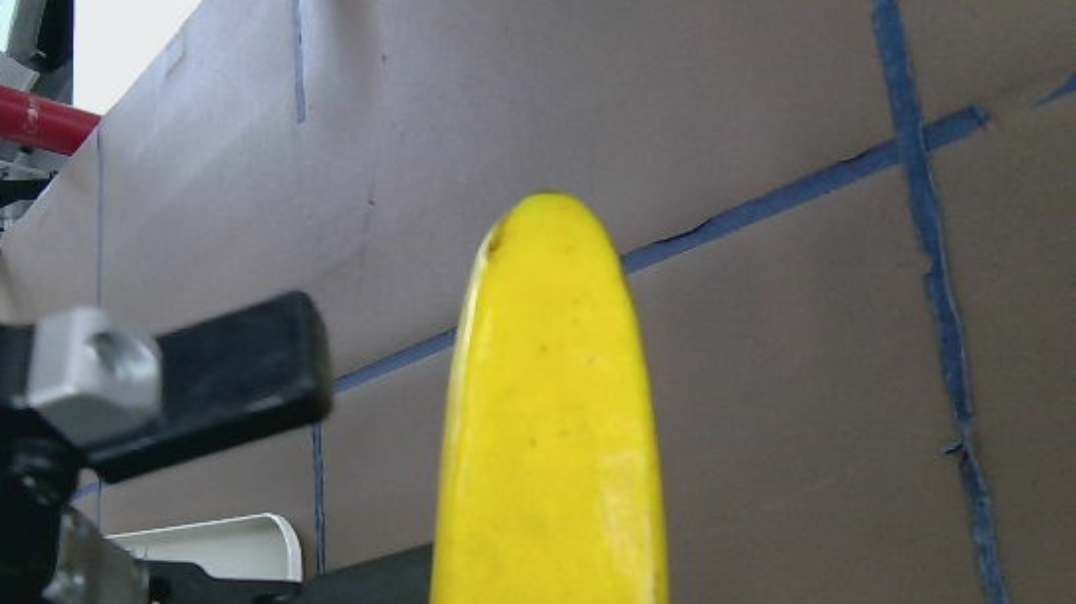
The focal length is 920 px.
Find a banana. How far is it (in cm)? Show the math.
Location: (551, 553)
Endpoints: (434, 550), (666, 550)
Apparent span = 666 - 434 = 232 px
Real span ≈ 3.2 cm
Depth = focal length × real span / apparent span = 920 × 3.2 / 232 = 12.7 cm
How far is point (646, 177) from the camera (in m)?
0.42
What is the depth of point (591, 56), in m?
0.45
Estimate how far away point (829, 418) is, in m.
0.35
